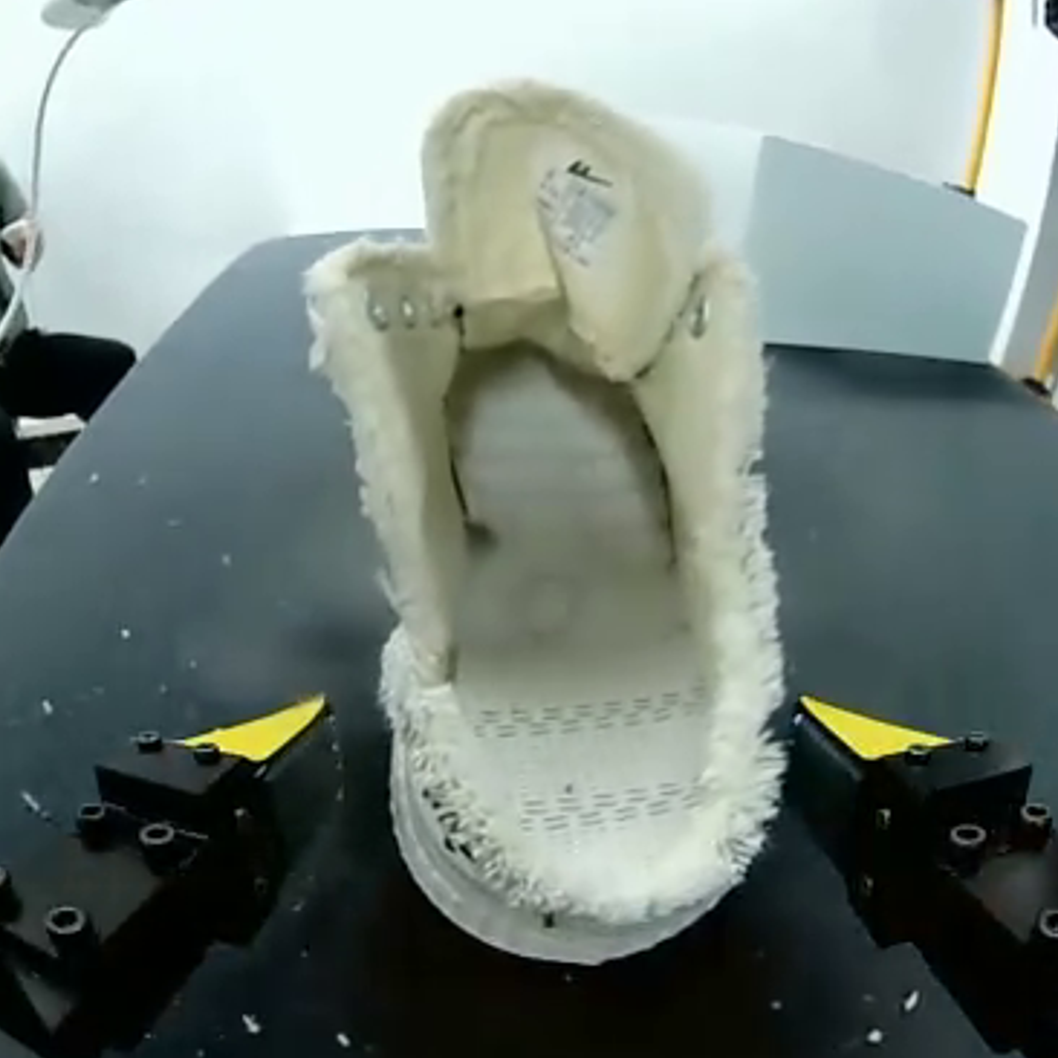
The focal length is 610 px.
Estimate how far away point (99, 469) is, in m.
0.212
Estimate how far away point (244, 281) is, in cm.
44.8
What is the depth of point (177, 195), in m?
1.181
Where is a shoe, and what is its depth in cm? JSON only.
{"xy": [568, 677], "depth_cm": 14.4}
